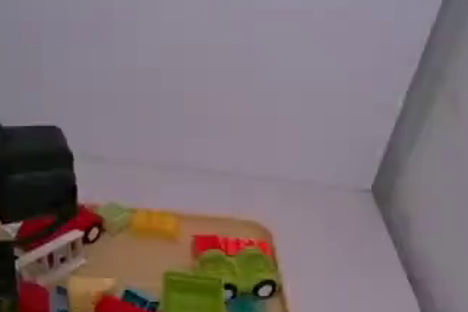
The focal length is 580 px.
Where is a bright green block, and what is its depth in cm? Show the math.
Pixel: (192, 302)
Edge pixels: (160, 303), (224, 303)
Span in pixels = 224 - 160 = 64 px
Physical span ~ 6.6 cm
Depth = focal length * physical span / span in pixels = 580 * 6.6 / 64 = 59.8 cm
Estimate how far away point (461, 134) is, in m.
0.684
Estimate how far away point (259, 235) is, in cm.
74.8
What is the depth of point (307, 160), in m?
0.853
